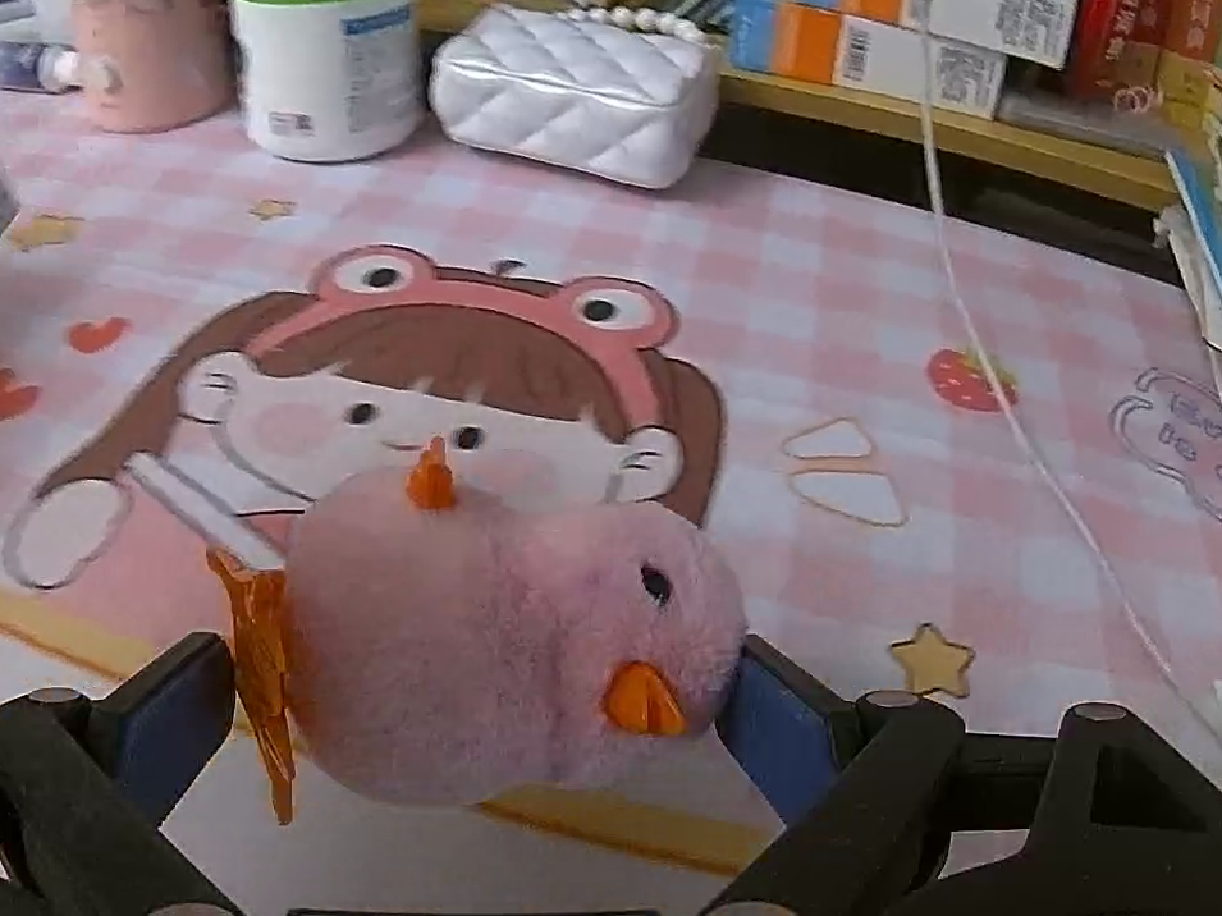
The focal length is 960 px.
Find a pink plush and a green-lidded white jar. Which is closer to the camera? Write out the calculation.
Pink plush: at (477, 649), depth ≈ 11.6 cm
Green-lidded white jar: at (321, 8), depth ≈ 40.4 cm
Comparison: 11.6 < 40.4
Closer to the camera: pink plush
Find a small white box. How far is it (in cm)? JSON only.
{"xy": [997, 8], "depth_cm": 38.9}
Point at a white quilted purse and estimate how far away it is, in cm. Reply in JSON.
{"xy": [570, 88], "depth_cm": 40.5}
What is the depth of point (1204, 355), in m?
0.347
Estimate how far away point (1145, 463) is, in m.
0.294
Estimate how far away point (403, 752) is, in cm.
11.5
